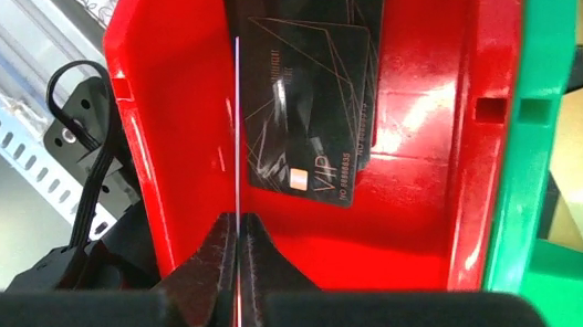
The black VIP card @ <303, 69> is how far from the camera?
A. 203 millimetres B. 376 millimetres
A.

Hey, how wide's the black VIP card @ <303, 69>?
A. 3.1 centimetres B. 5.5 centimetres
B.

